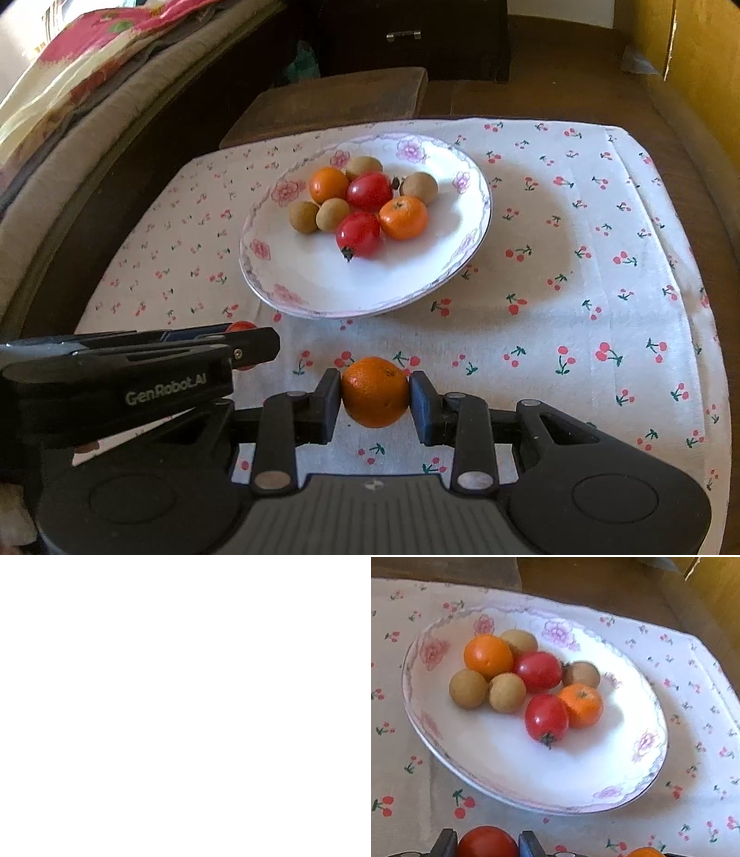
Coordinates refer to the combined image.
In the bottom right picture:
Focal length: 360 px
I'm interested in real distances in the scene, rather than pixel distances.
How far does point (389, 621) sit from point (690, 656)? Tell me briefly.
12.9 inches or so.
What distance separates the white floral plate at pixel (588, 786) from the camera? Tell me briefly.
Approximately 8.9 inches.
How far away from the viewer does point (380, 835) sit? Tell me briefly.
Close to 6.5 inches.
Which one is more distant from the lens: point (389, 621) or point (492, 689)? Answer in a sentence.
Point (389, 621) is the more distant one.
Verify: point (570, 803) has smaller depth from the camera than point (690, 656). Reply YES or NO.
YES.
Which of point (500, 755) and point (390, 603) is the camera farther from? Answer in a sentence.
Point (390, 603) is the more distant one.
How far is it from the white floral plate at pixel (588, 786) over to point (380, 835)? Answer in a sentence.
The distance is about 5.1 inches.
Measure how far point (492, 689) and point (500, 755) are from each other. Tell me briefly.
Just about 1.7 inches.
